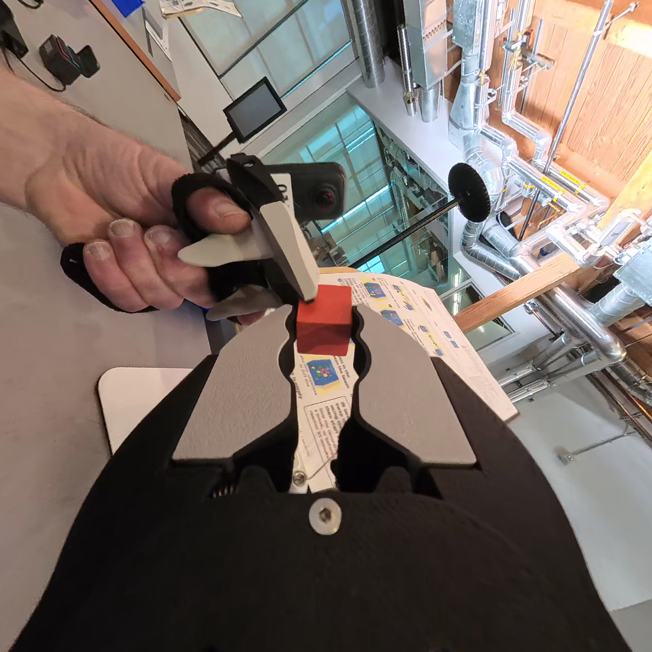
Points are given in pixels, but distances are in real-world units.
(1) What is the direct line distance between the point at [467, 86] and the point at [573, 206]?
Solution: 1.52 metres
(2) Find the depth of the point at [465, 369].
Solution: 0.43 metres
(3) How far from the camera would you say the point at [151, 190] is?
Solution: 0.16 metres
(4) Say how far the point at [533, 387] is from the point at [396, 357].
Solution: 4.54 metres
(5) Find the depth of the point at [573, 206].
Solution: 2.29 metres
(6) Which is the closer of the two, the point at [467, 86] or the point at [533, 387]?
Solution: the point at [467, 86]
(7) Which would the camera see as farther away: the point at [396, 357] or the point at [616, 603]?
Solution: the point at [616, 603]
